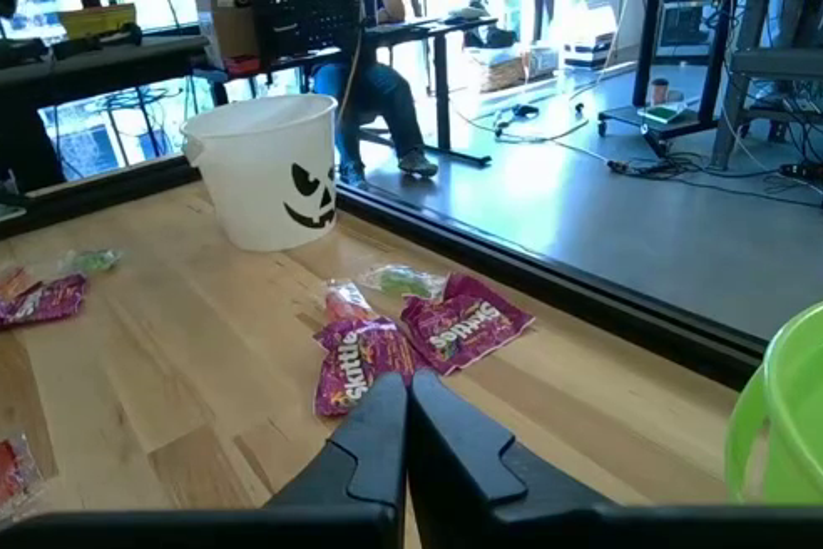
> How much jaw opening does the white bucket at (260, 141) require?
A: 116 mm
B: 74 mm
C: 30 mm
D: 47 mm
A
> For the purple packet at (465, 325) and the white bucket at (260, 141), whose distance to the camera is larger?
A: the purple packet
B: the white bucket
B
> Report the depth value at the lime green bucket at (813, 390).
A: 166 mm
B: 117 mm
A
